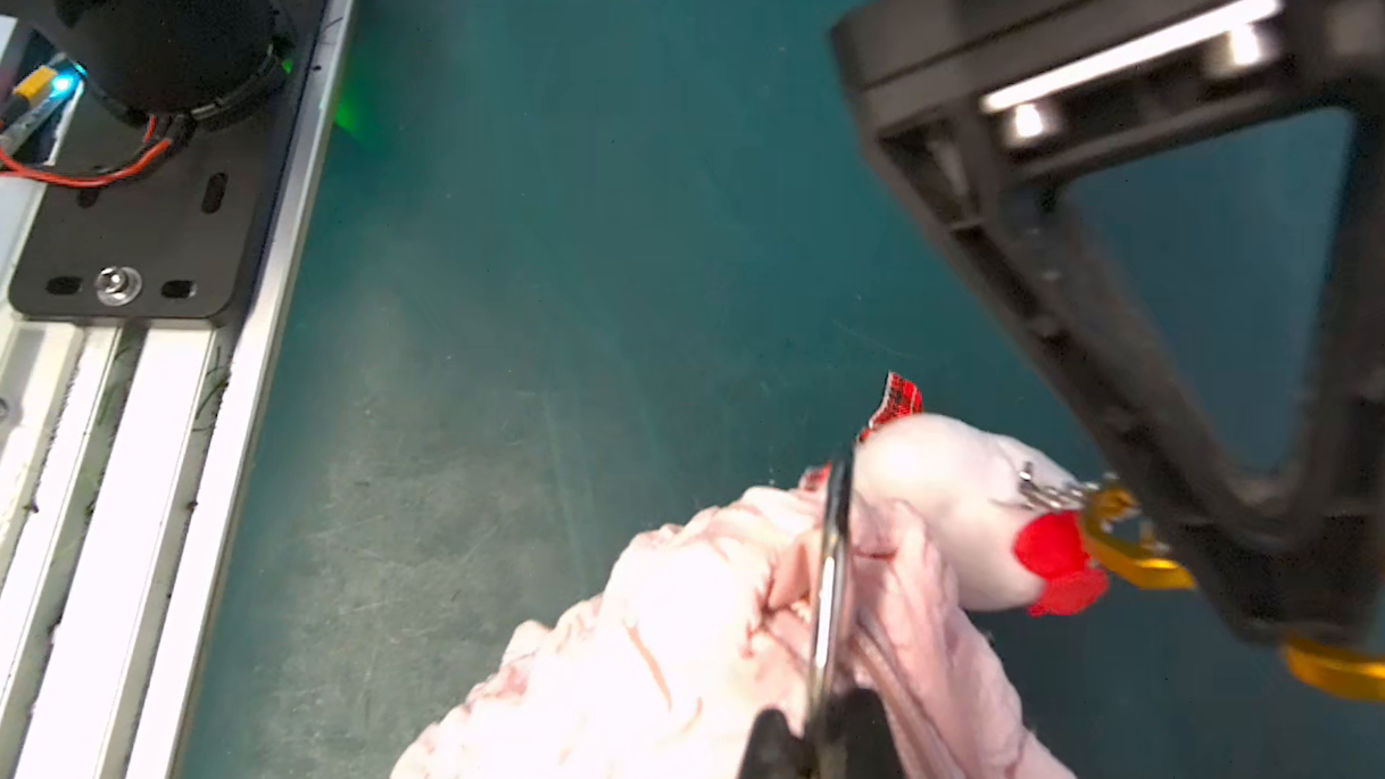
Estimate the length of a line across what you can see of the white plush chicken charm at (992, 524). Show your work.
Physical size ~ 5.4 cm
Endpoints: (857, 451), (1106, 585)
Size in the image = sqrt((1106 - 857)**2 + (585 - 451)**2) = 283 px
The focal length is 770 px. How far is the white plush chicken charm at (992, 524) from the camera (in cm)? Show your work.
Depth = focal length * physical size / size in the image = 770 * 5.4 / 283 = 14.7 cm
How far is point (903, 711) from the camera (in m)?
0.12
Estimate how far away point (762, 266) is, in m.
0.30
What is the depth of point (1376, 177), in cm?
8.2
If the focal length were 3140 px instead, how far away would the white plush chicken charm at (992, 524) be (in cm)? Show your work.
Depth = focal length * physical size / size in the image = 3140 * 5.4 / 283 = 59.9 cm
